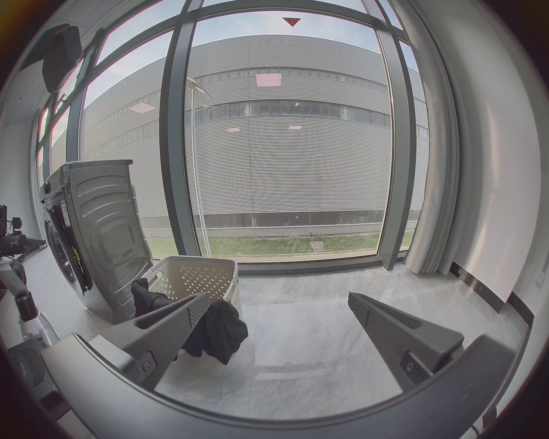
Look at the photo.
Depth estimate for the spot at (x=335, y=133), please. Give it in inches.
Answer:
From the lens, the spot at (x=335, y=133) is about 31.5 inches away.
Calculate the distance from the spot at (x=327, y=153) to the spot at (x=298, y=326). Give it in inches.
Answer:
From the spot at (x=327, y=153) to the spot at (x=298, y=326) it is 38.2 inches.
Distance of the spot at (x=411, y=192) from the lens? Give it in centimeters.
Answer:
The range from the camera to the spot at (x=411, y=192) is 74.9 centimeters.
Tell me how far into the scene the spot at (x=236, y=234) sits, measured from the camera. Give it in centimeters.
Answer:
The z-distance from the camera to the spot at (x=236, y=234) is 99.8 centimeters.
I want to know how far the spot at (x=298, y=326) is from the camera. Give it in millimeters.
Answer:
In camera coordinates, the spot at (x=298, y=326) has a depth of 615 millimeters.
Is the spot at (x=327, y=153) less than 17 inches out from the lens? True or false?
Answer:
false
